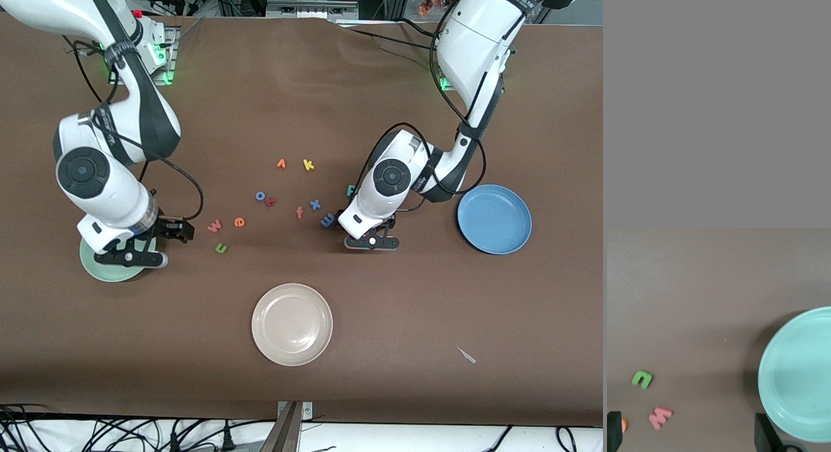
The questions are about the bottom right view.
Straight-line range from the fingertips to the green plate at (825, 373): 10.1 inches.
